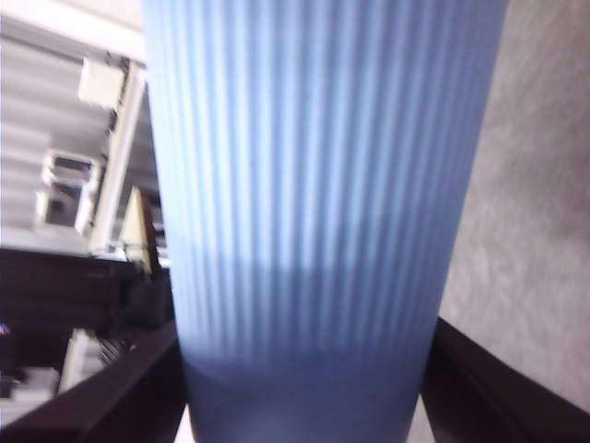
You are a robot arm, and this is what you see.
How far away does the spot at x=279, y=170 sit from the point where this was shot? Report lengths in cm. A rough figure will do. 6
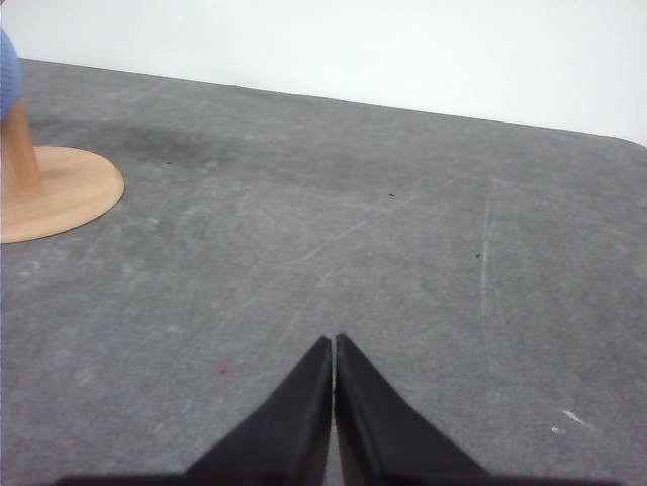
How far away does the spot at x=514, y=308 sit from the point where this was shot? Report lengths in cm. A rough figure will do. 33
